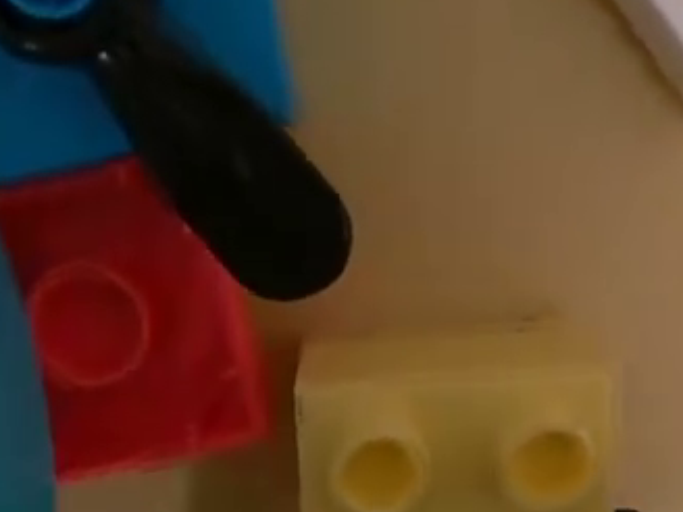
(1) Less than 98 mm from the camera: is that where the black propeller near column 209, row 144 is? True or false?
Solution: True
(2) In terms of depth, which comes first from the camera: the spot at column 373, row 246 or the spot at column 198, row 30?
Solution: The spot at column 198, row 30
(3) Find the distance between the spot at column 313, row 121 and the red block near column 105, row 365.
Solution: 36 mm
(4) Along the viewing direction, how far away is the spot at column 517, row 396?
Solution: 81 mm
